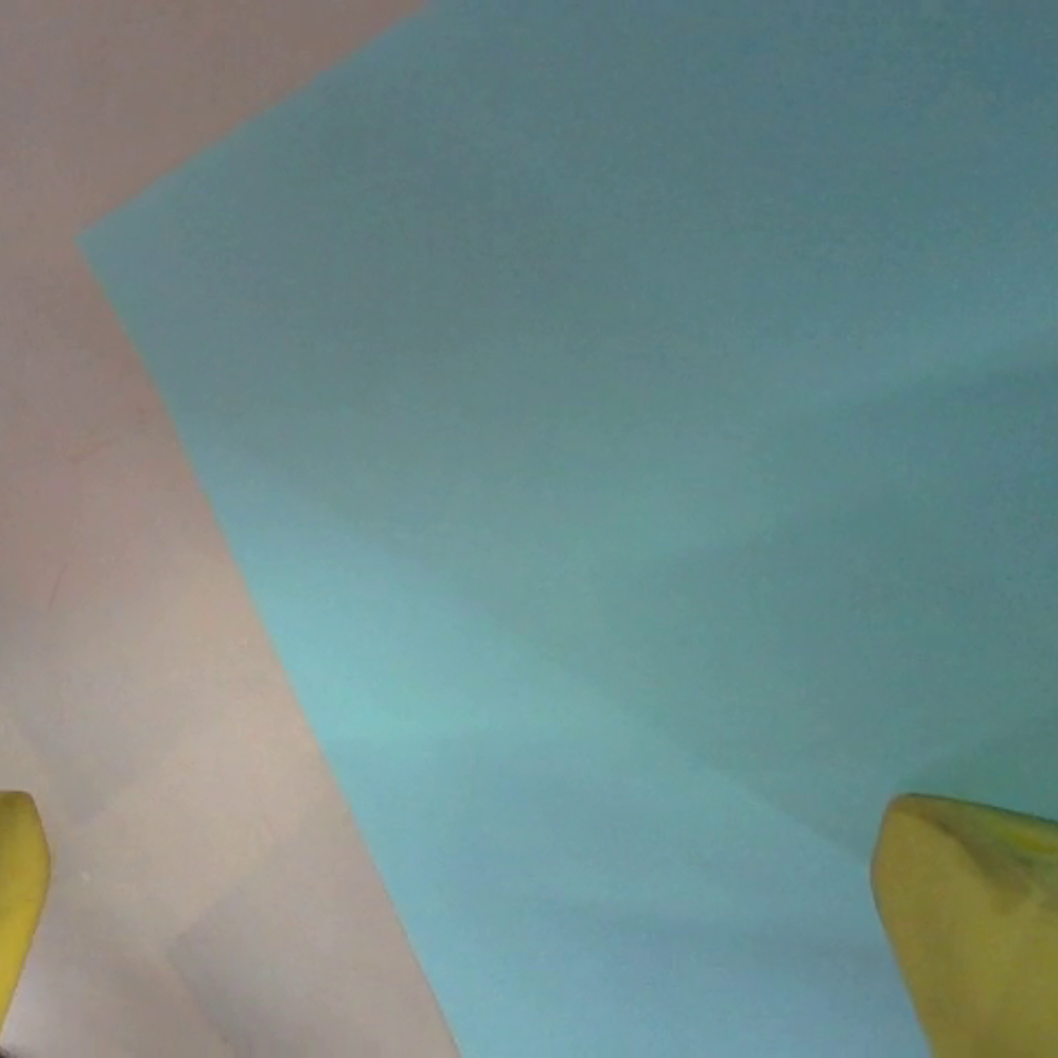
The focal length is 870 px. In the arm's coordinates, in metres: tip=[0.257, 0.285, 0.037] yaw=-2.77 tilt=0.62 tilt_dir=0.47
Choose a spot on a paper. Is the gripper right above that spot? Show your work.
Paper: at (662, 380)
Spot straight below the gripper: (579, 711)
Gap right in the picture: about 0.005 m
Gap up in the picture: about 0.046 m
Picture right, in the arm's axes = (cos(yaw), sin(yaw)) = (cos(-2.77), sin(-2.77)) = (-0.932, -0.363)
Picture up, in the arm's axes = (-sin(yaw), cos(yaw)) = (0.363, -0.932)
Move = gap right * picture right + gap up * picture up = 0.005 * (-0.932, -0.363) + 0.046 * (0.363, -0.932) = (0.012, -0.045) m
Goal = tip + move = (0.257, 0.285) + (0.012, -0.045) = (0.269, 0.240) m
Length of the move = sqrt(0.012^2 + (-0.045)^2) = 0.047 m
Lined up (within 0.02 m)? 0.047 >= 0.02, so no
